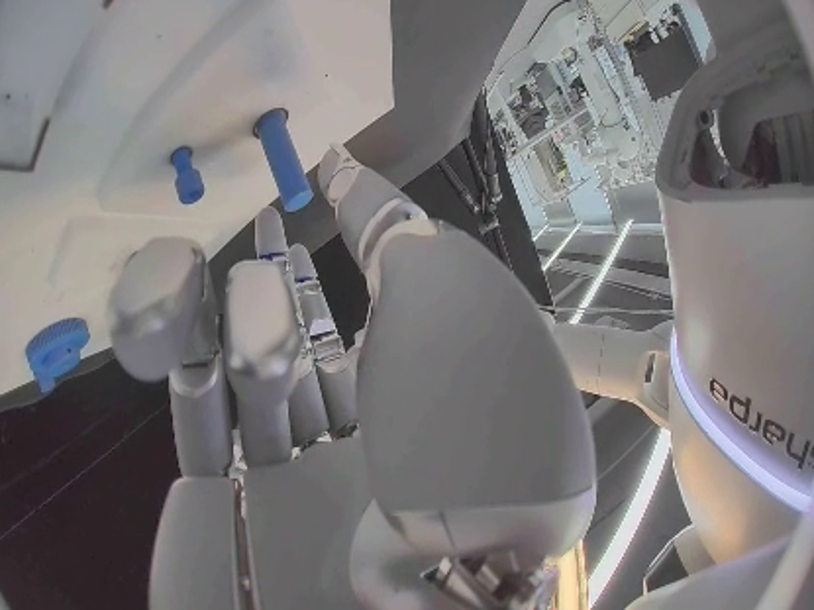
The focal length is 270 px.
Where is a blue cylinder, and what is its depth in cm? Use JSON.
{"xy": [295, 191], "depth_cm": 12.4}
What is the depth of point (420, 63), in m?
0.183
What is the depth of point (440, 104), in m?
0.290
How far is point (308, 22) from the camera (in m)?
0.093
